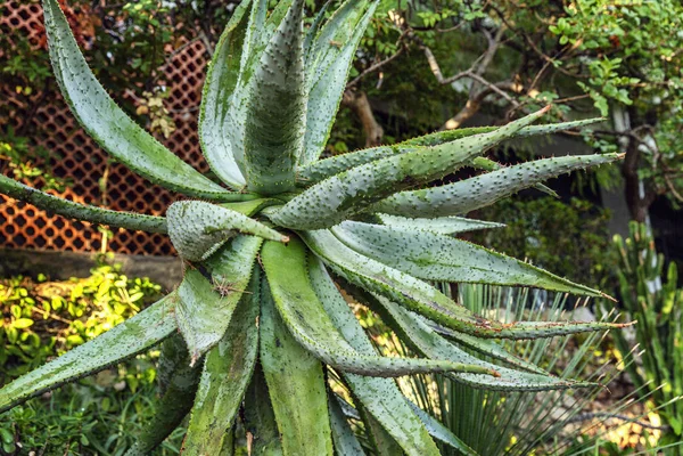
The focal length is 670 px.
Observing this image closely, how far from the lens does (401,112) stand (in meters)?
5.77

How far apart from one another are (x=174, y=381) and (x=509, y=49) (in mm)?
6255

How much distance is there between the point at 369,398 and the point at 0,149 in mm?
3200

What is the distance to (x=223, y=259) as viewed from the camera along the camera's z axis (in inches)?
43.6

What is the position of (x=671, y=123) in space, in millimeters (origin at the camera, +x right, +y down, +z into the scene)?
(2544, -804, 5203)

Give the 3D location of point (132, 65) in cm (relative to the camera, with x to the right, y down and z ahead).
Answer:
(-121, -94, 392)

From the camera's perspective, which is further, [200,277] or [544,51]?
[544,51]

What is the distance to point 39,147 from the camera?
4.07 metres

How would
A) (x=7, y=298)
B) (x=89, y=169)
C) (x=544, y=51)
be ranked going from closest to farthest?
(x=7, y=298)
(x=89, y=169)
(x=544, y=51)

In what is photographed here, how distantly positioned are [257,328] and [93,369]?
0.85 feet

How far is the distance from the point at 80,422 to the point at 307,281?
167cm

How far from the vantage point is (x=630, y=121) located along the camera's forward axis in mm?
7215

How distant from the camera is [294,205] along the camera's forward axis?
1065 mm

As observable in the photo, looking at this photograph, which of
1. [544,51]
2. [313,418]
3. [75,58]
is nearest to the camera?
[313,418]

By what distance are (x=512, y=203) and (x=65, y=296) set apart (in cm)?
474

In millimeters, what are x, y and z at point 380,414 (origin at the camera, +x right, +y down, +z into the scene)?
(63, 298, 1078)

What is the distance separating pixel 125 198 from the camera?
15.7ft

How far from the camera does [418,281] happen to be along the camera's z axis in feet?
3.63

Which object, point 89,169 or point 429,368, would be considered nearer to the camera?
point 429,368

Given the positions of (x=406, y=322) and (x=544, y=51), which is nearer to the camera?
(x=406, y=322)

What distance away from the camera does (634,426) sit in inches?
186

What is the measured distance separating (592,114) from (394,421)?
6.35 m

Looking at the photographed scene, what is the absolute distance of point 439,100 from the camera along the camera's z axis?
5.98 metres
